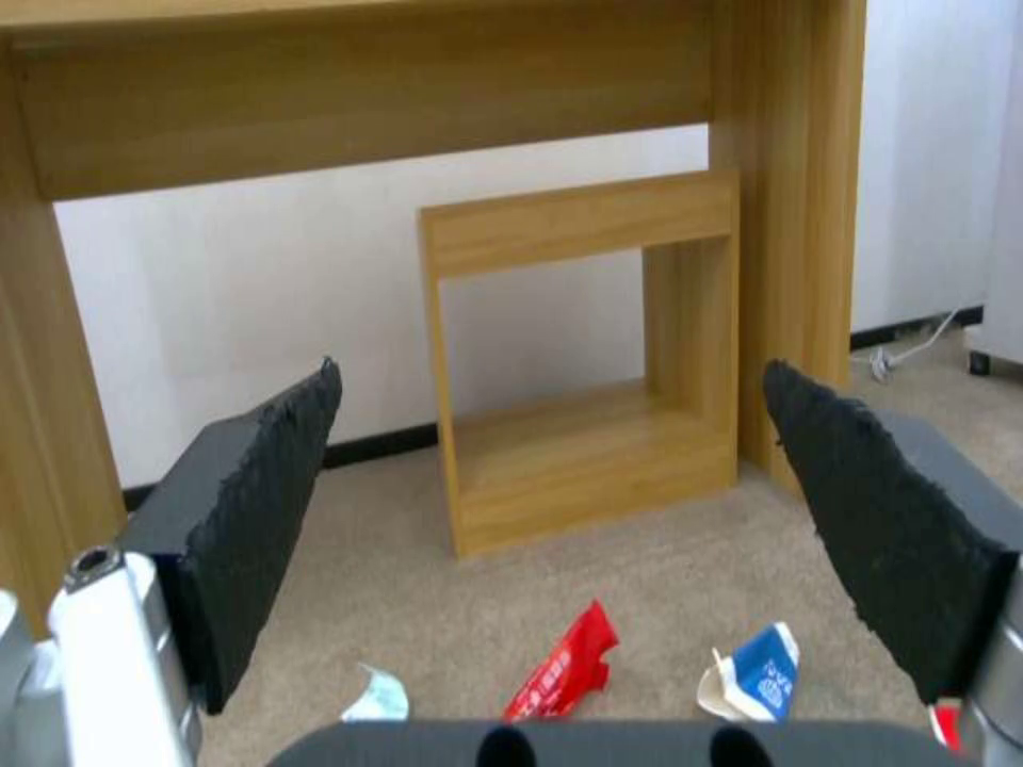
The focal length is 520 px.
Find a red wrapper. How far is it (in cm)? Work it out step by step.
Pixel: (573, 669)
Edges: (547, 657), (588, 691)
Apparent span = sqrt((588 - 547)^2 + (691 - 657)^2) = 53 px
Real span ≈ 6.5 cm
Depth = focal length * real span / apparent span = 520 * 6.5 / 53 = 63.8 cm
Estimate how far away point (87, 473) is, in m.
0.93
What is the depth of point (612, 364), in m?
1.50
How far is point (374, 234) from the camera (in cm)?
131.2
